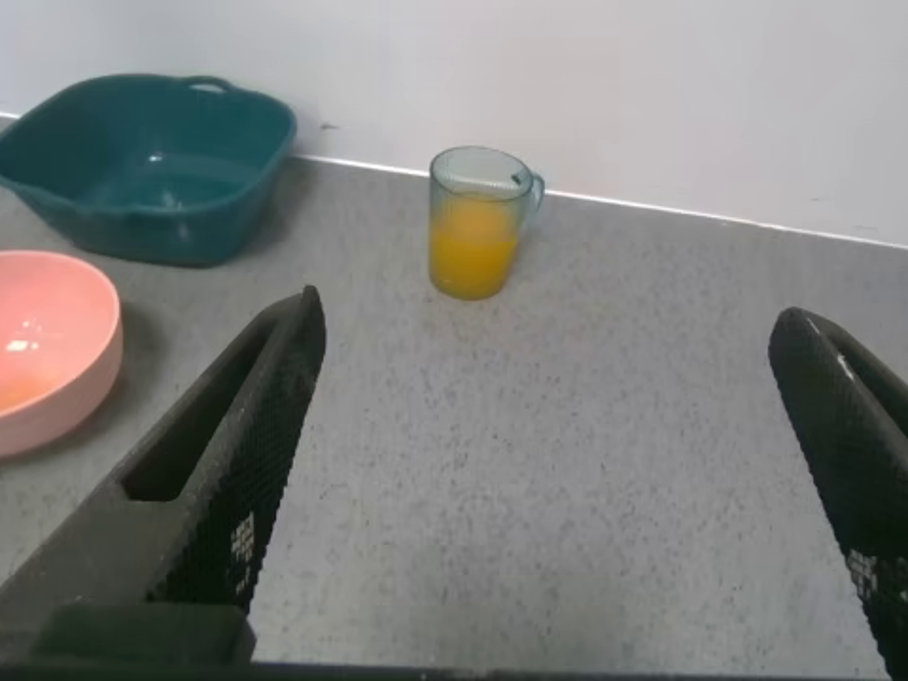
The cup — real length? A rough figure will do.
Approx. 13cm
Edge to edge, how wide is the cup? A rough figure will do.
Approx. 8cm
Can you tell how far the pink bowl is from the camera? A rough figure will do.
Approx. 41cm
